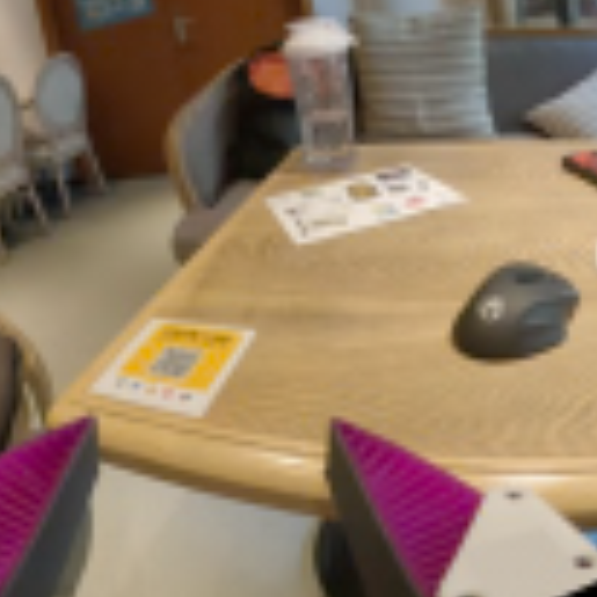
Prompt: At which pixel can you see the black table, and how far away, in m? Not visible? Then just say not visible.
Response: not visible

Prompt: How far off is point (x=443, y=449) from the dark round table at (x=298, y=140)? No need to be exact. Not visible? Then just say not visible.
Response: not visible

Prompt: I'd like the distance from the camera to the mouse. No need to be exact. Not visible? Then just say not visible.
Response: 0.34 m

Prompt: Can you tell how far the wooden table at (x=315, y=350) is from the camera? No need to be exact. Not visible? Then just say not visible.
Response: 0.39 m

